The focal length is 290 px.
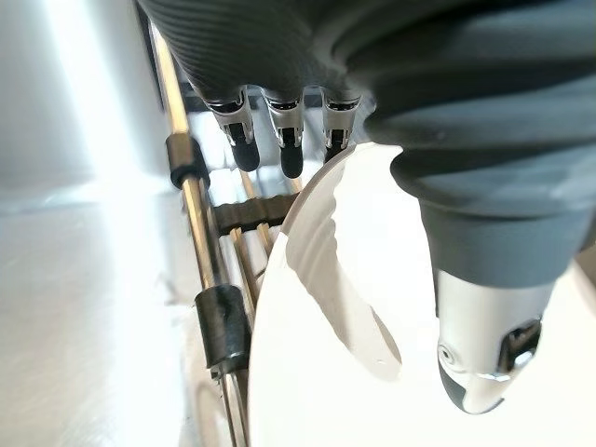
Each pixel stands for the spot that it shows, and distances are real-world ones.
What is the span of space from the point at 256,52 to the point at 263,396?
10.7cm

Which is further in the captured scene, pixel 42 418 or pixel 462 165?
pixel 42 418

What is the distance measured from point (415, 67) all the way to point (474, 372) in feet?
0.274

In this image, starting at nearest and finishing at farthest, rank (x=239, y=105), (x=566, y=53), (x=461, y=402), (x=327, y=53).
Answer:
(x=566, y=53) → (x=327, y=53) → (x=461, y=402) → (x=239, y=105)

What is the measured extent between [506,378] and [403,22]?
3.63 inches

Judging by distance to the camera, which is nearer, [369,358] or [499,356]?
[499,356]

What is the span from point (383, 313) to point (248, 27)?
0.352ft

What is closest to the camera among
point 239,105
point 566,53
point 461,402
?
point 566,53

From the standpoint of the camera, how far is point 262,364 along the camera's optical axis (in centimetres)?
10.6

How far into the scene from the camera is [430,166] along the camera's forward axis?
0.212ft

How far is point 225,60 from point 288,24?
28 millimetres

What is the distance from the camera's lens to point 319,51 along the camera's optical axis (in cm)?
6.5

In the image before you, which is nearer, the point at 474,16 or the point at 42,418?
the point at 474,16

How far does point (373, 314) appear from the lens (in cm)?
12.3

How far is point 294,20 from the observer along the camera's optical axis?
60 mm

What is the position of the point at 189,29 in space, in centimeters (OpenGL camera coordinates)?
(-2.9, 5.3, -7.4)

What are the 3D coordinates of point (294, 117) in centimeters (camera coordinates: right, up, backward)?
(-0.5, 7.0, -16.7)

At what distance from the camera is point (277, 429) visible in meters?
0.097

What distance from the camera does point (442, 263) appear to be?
0.268 ft

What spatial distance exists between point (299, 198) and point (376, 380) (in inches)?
3.29

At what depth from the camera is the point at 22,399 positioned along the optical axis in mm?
147

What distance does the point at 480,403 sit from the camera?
9.0cm

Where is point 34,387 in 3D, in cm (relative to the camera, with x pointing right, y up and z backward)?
(-14.0, -7.7, -15.1)
